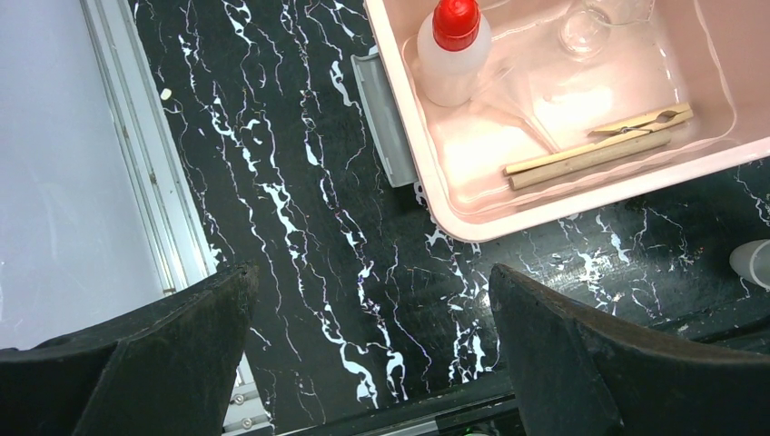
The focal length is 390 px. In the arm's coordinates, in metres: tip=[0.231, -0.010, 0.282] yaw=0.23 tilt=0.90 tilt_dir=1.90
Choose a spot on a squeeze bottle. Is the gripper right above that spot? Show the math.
Squeeze bottle: pixel (451, 49)
Spot straight below the gripper: (404, 242)
Error right in the picture ≈ 0.040 m
Error up in the picture ≈ 0.149 m
Picture right, in the arm's axes = (cos(yaw), sin(yaw)) = (cos(0.23), sin(0.23)) = (0.974, 0.228)
Picture up, in the arm's axes = (-sin(yaw), cos(yaw)) = (-0.228, 0.974)
Move = error right × picture right + error up × picture up = 0.040 × (0.974, 0.228) + 0.149 × (-0.228, 0.974) = (0.005, 0.154) m
Target = tip + move = (0.231, -0.010) + (0.005, 0.154) = (0.236, 0.144) m
Length of the move = √(0.005² + 0.154²) = 0.154 m
Lined up (within 0.02 m)? 0.154 ≥ 0.02, so no
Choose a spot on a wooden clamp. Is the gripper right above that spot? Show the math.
Wooden clamp: pixel (599, 145)
Spot straight below the gripper: (404, 242)
Error right in the picture ≈ 0.190 m
Error up in the picture ≈ 0.095 m
Picture right, in the arm's axes = (cos(yaw), sin(yaw)) = (cos(0.23), sin(0.23)) = (0.974, 0.228)
Picture up, in the arm's axes = (-sin(yaw), cos(yaw)) = (-0.228, 0.974)
Move = error right × picture right + error up × picture up = 0.190 × (0.974, 0.228) + 0.095 × (-0.228, 0.974) = (0.163, 0.136) m
Target = tip + move = (0.231, -0.010) + (0.163, 0.136) = (0.394, 0.126) m
Length of the move = √(0.163² + 0.136²) = 0.212 m
Lined up (within 0.02 m)? 0.212 ≥ 0.02, so no
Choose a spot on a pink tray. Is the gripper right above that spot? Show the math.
Pink tray: pixel (581, 198)
Spot straight below the gripper: (404, 242)
Error right in the picture ≈ 0.122 m
Error up in the picture ≈ 0.035 m
Picture right, in the arm's axes = (cos(yaw), sin(yaw)) = (cos(0.23), sin(0.23)) = (0.974, 0.228)
Picture up, in the arm's axes = (-sin(yaw), cos(yaw)) = (-0.228, 0.974)
Move = error right × picture right + error up × picture up = 0.122 × (0.974, 0.228) + 0.035 × (-0.228, 0.974) = (0.111, 0.062) m
Target = tip + move = (0.231, -0.010) + (0.111, 0.062) = (0.342, 0.052) m
Length of the move = √(0.111² + 0.062²) = 0.127 m
Lined up (within 0.02 m)? 0.127 ≥ 0.02, so no
